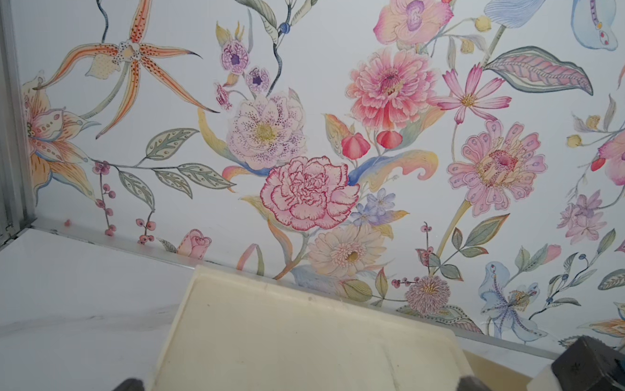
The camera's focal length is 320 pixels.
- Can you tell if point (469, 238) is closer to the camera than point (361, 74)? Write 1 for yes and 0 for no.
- 0
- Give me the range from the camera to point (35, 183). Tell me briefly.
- Depth: 0.494 meters.
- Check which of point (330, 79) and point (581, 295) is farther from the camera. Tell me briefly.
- Point (581, 295), by depth.
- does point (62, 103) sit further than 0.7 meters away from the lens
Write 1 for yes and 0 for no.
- 0
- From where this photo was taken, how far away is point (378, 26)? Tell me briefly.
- 0.429 meters.
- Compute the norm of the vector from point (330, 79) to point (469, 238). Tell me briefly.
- It's about 0.361 meters.
